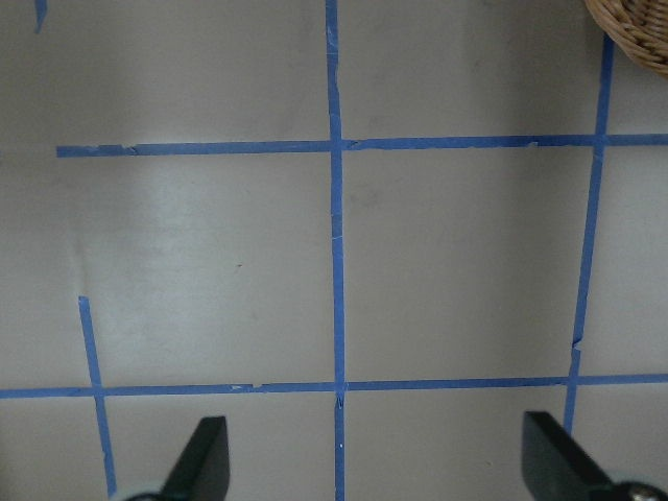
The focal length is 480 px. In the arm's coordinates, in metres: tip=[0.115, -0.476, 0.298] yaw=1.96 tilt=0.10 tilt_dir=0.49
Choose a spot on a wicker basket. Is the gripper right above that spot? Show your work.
Wicker basket: at (643, 36)
Going straight down, the gripper lands at: (346, 252)
Gap right in the picture ≈ 0.211 m
Gap up in the picture ≈ 0.170 m
Picture right, in the arm's axes = (cos(yaw), sin(yaw)) = (cos(1.96), sin(1.96)) = (-0.379, 0.925)
Picture up, in the arm's axes = (-sin(yaw), cos(yaw)) = (-0.925, -0.379)
Move = gap right × picture right + gap up × picture up = 0.211 × (-0.379, 0.925) + 0.170 × (-0.925, -0.379) = (-0.237, 0.131) m
New position = tip + move = (0.115, -0.476) + (-0.237, 0.131) = (-0.122, -0.345) m
Length of the move = √((-0.237)² + 0.131²) = 0.271 m
Lined up (within 0.02 m)? 0.271 ≥ 0.02, so no
